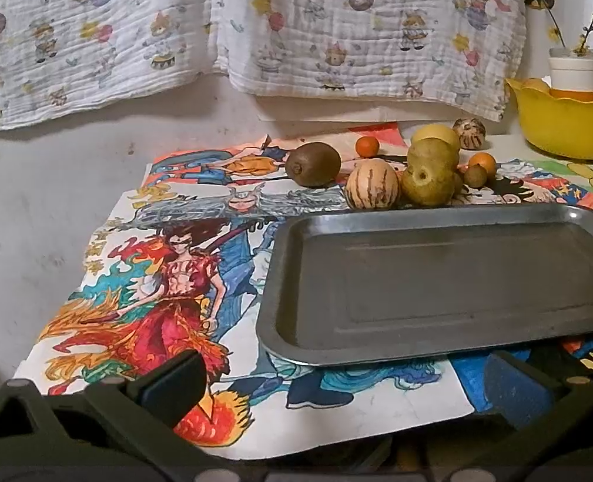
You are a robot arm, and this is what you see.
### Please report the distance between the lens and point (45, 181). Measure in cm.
63.5 centimeters

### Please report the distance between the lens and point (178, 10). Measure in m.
0.521 meters

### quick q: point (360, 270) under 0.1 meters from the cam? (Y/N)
N

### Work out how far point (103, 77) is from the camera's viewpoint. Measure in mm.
566 millimeters

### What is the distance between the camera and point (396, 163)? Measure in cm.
56.5 centimeters

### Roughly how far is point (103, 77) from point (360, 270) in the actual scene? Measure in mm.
489 millimeters

